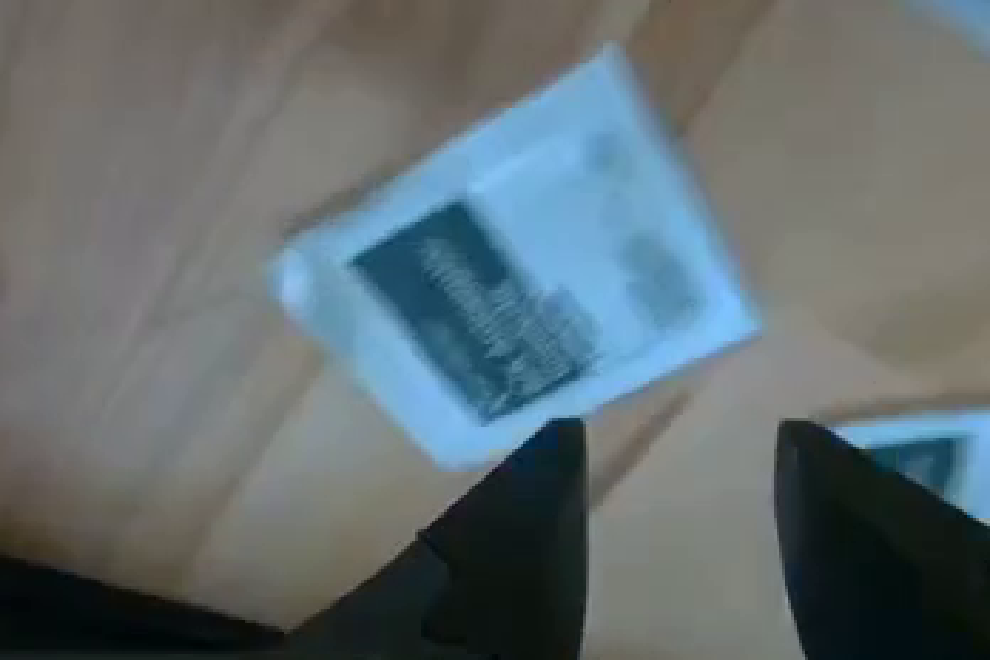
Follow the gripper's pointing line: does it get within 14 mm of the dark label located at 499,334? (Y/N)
N.

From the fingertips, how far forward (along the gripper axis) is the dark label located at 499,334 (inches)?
1.2

